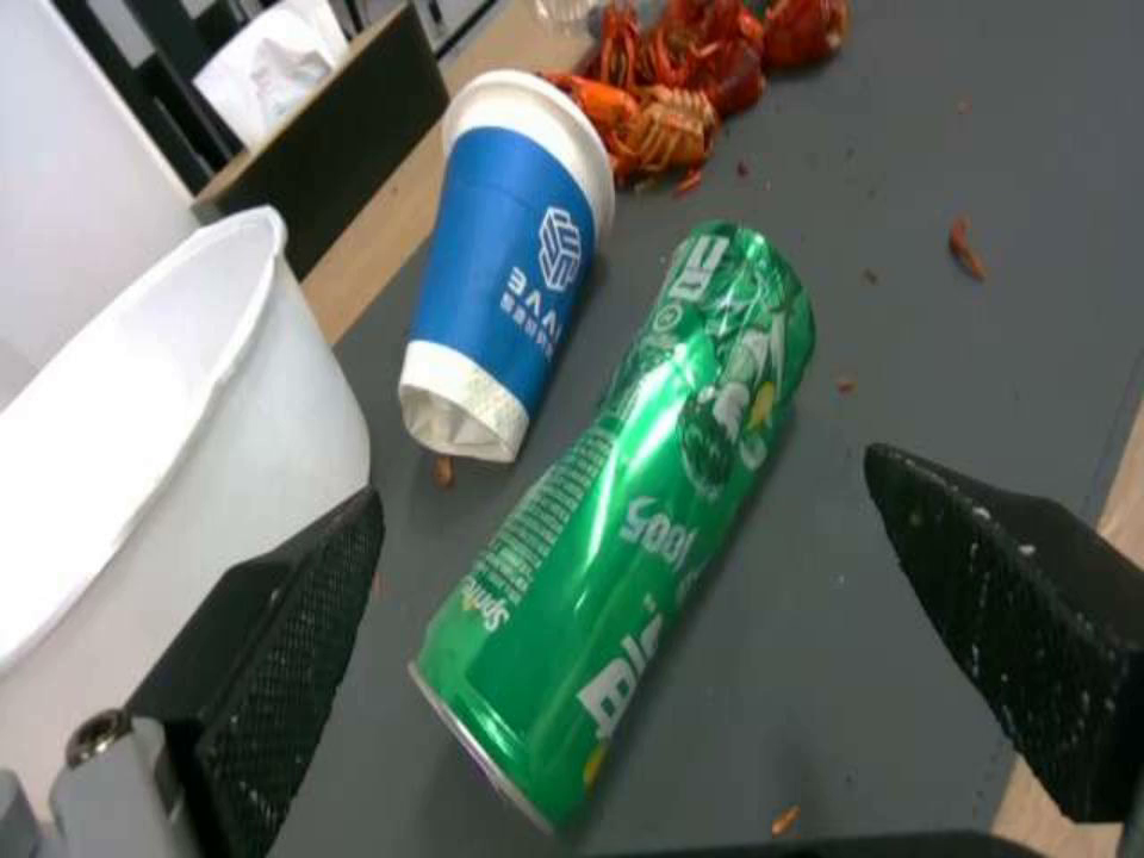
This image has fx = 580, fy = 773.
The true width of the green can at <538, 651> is 5 cm.
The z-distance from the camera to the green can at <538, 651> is 15 cm.
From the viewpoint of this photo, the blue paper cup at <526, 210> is 25 cm away.
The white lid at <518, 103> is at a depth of 26 cm.
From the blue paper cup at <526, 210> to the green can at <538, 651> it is 16 cm.
